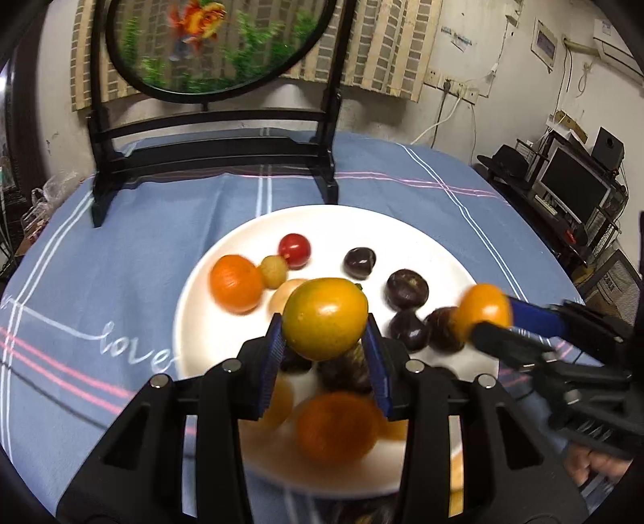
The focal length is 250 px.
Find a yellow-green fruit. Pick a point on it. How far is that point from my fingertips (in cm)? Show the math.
Where the fingertips would meet: at (321, 320), depth ~ 13.1 cm
Yellow-green fruit: at (325, 319), depth ~ 9.5 cm
Ahead = object depth - fingertip depth = 9.5 - 13.1 = -3.6 cm
Right of the fingertips ~ 0.2 cm
Down from the fingertips ~ -1.0 cm
Total distance = sqrt(ahead**2 + right**2 + down**2) = sqrt((-3.6)**2 + 0.2**2 + (-1.0)**2) = 3.7 cm
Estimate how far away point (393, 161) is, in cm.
44.0
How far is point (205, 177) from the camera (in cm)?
32.7
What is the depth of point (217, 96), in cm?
24.9
